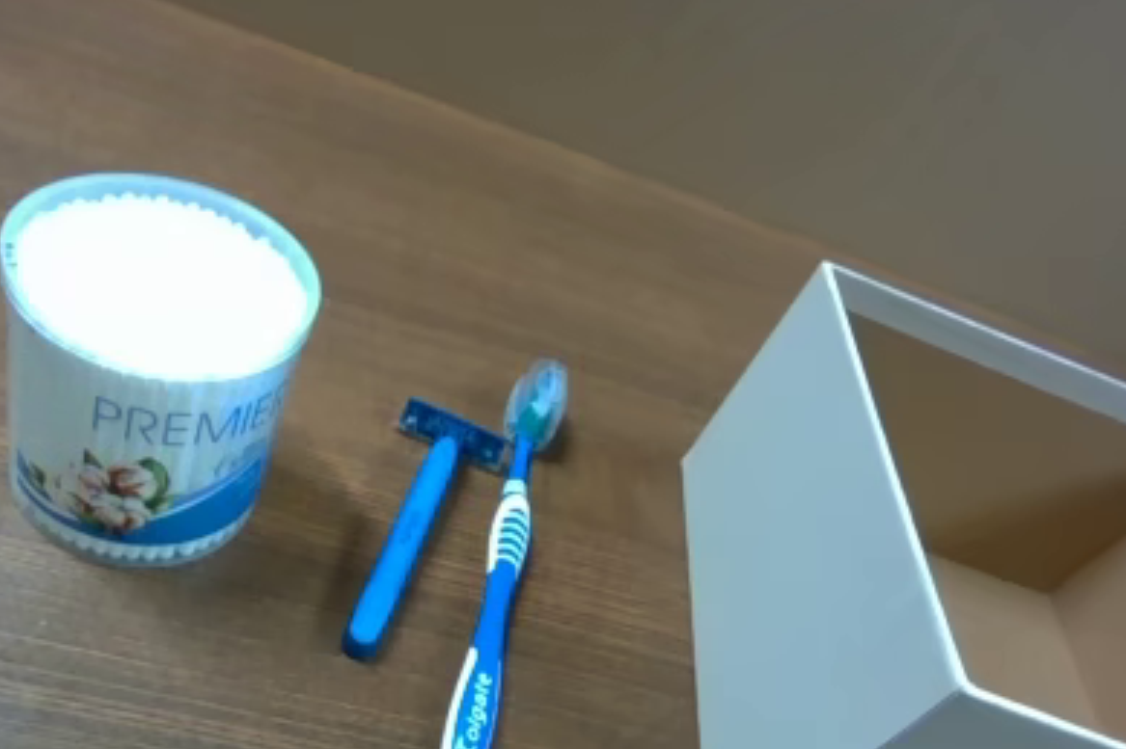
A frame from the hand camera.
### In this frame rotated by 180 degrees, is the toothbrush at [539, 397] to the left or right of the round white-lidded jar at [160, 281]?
Left.

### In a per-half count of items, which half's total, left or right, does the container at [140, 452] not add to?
Right.

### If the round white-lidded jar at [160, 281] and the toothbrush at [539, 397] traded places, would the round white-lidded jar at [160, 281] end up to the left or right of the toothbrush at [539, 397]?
Right.

